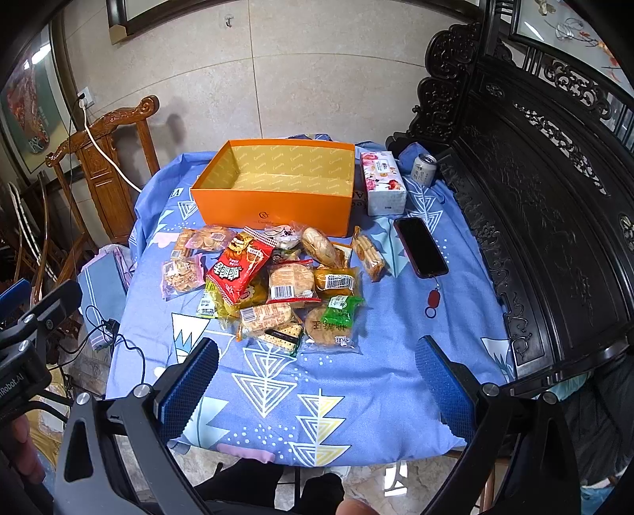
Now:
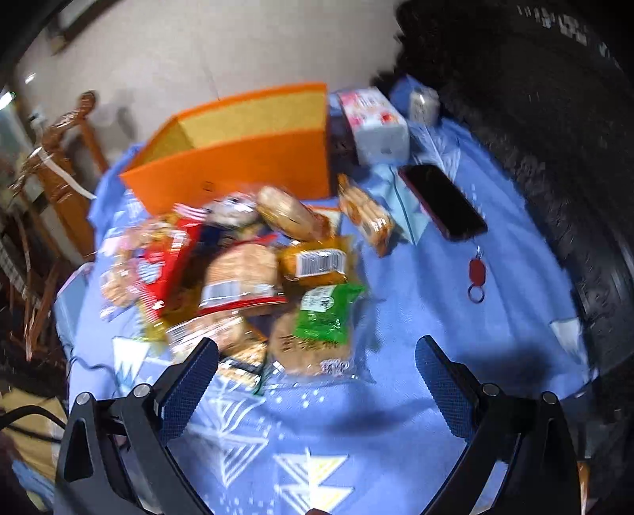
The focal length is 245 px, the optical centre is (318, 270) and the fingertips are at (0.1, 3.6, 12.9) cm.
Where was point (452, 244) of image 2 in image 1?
[420, 279]
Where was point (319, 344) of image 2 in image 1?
[334, 327]
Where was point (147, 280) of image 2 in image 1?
[224, 277]
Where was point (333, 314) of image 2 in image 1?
[346, 311]
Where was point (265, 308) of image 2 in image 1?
[303, 304]
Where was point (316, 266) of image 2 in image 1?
[336, 283]
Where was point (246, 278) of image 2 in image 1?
[296, 285]
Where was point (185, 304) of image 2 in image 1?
[250, 296]
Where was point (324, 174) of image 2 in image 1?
[345, 223]
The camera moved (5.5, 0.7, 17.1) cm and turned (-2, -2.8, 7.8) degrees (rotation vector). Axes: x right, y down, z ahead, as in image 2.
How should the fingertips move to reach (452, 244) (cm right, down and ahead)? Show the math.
Same point in image 1: (420, 279)
Lens distortion: too large to triangulate
Depth ≈ 28.3 cm
Right of the camera ≈ 17.4 cm
Down from the camera ≈ -3.4 cm
Offset = (right, down, depth) − fingertips = (17.4, -3.4, 28.3) − (0.1, 3.6, 12.9) = (17.3, -7.0, 15.4) cm
Between the fingers? no
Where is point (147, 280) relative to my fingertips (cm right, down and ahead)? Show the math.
Same point in image 1: (224, 277)
Lens distortion: too large to triangulate
Depth ≈ 21.5 cm
Right of the camera ≈ -18.3 cm
Down from the camera ≈ 1.1 cm
Offset = (right, down, depth) − fingertips = (-18.3, 1.1, 21.5) − (0.1, 3.6, 12.9) = (-18.4, -2.5, 8.6) cm
Between the fingers? no
